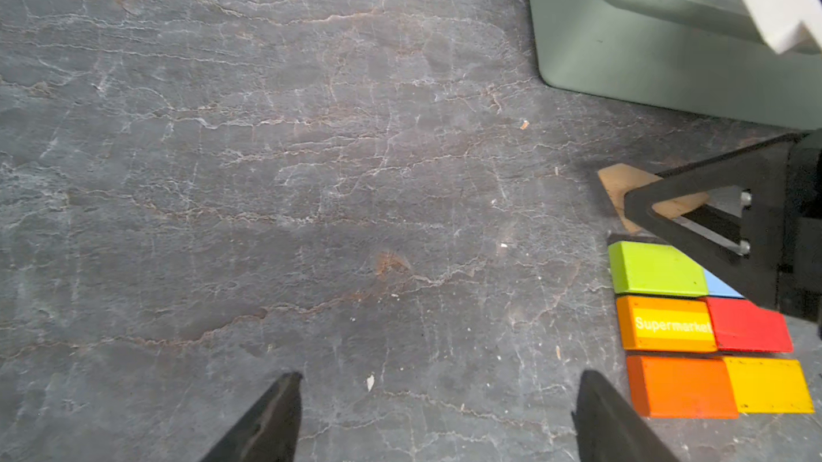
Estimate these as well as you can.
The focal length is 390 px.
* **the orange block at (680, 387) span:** 2.5 in.
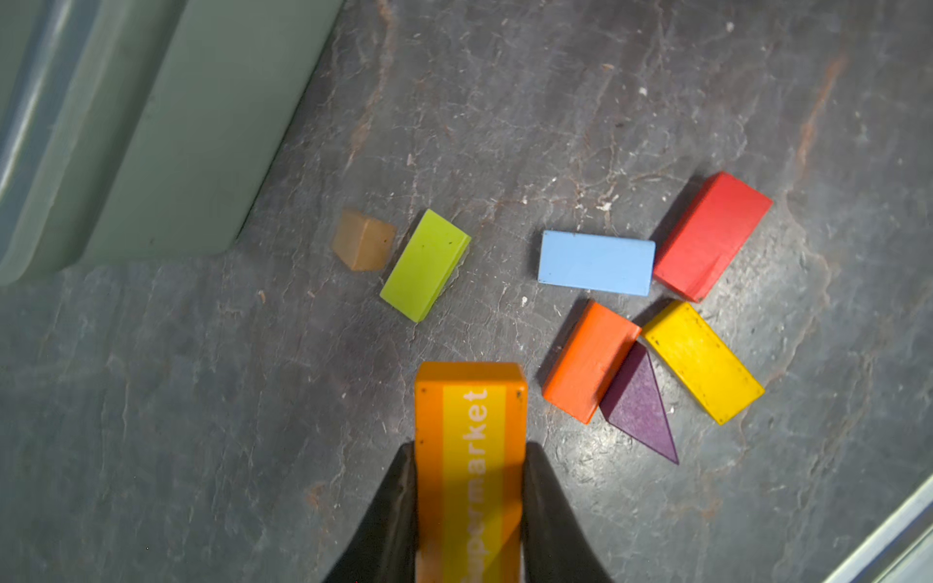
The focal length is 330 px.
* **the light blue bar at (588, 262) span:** 2.4 in.
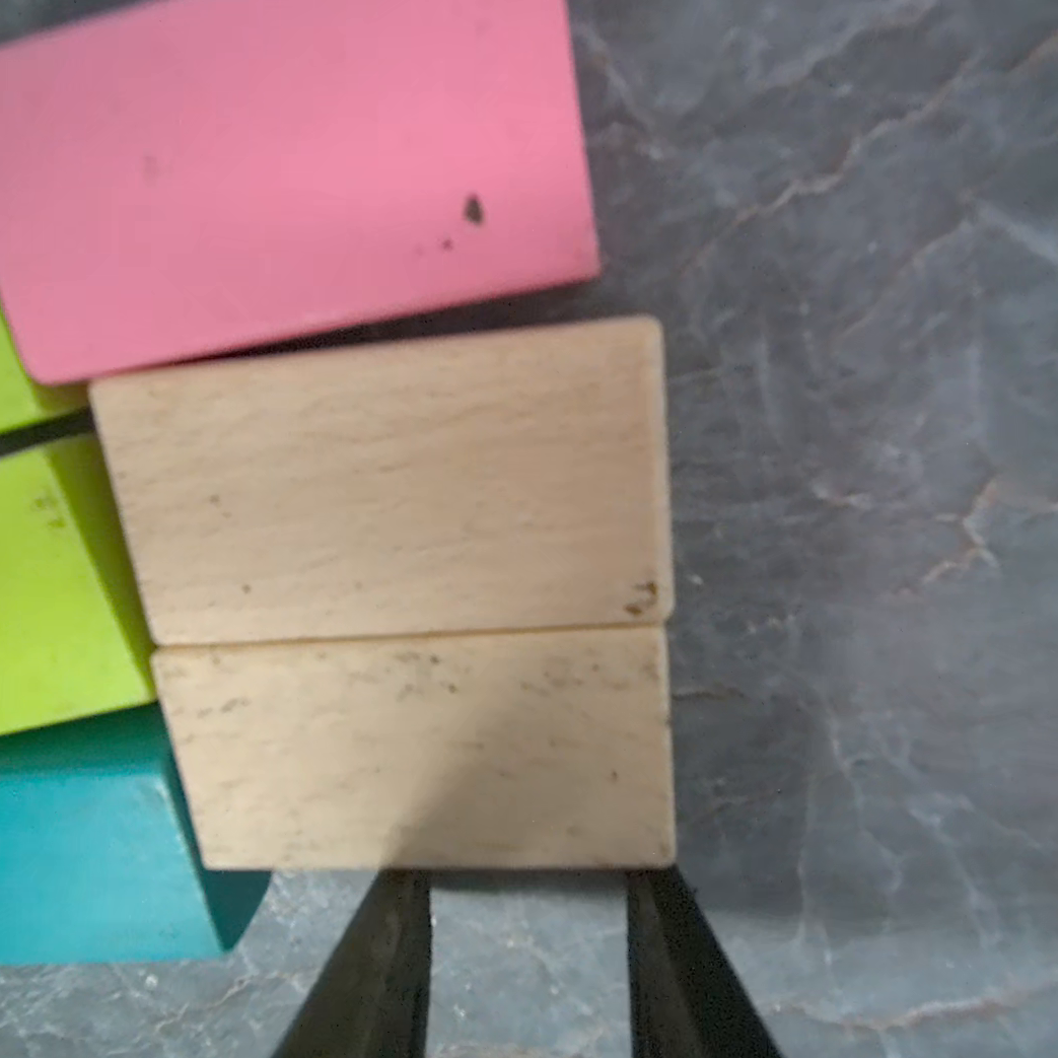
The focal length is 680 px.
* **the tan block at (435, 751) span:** 2.3 in.
